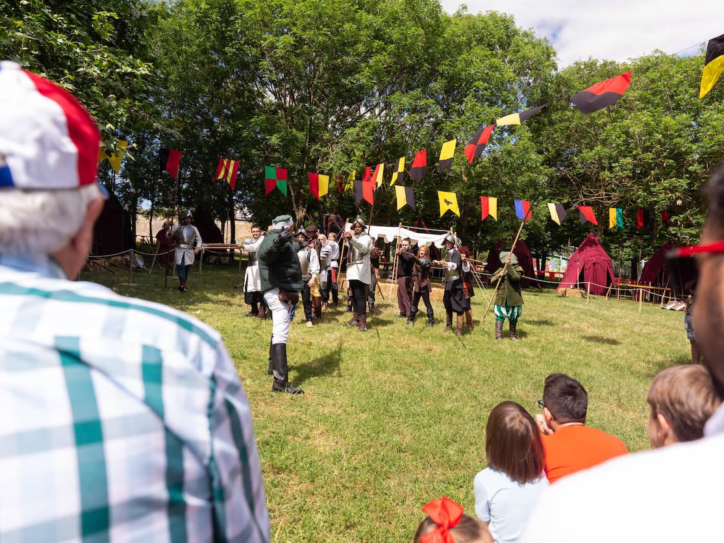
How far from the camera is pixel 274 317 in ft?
17.0

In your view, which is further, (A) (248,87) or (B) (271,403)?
(A) (248,87)

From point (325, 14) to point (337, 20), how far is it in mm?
520

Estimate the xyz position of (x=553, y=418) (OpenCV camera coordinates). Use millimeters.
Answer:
(1142, 875, 2652)

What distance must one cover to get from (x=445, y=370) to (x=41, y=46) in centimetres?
788

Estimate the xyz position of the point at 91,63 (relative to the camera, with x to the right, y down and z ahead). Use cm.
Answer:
(-446, -344, 763)

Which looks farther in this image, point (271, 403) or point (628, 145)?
point (628, 145)

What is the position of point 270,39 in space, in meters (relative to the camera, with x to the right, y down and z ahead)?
(-3.27, -8.32, 16.33)

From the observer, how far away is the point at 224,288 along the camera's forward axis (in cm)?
1332

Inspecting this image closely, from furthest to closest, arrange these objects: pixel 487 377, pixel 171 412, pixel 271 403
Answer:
pixel 487 377 > pixel 271 403 > pixel 171 412

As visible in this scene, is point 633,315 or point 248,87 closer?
point 633,315

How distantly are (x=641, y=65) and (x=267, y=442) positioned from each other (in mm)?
26196

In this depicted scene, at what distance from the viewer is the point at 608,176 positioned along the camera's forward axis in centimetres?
1918

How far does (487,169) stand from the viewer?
19301 mm

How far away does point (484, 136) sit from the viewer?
8415 millimetres

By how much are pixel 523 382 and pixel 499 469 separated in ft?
13.1

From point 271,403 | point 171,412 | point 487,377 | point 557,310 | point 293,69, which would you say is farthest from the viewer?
point 293,69

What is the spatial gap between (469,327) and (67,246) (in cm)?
883

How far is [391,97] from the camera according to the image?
1859 cm

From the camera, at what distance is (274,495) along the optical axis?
334 cm

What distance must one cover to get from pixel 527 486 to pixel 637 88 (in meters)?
24.0

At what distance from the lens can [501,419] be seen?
7.32 ft

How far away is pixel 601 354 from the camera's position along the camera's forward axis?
7.83 metres
